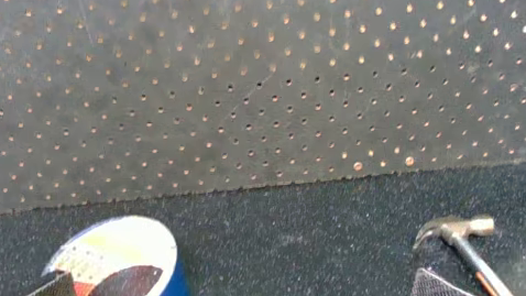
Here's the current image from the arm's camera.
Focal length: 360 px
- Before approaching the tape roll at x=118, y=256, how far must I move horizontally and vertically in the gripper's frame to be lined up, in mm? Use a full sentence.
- Aligning the claw with the tape roll at x=118, y=256 in gripper coordinates takes 99 millimetres left and 118 millimetres down.
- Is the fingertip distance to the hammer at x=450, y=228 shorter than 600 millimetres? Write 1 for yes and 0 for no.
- 1
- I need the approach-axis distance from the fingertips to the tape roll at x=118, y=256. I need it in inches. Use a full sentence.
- To be level with the tape roll at x=118, y=256, the gripper must still advance 5.3 inches.
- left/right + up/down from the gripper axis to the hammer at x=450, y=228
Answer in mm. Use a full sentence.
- To line the gripper up with the hammer at x=450, y=228 in its own frame, it should move 156 millimetres right and 101 millimetres down.
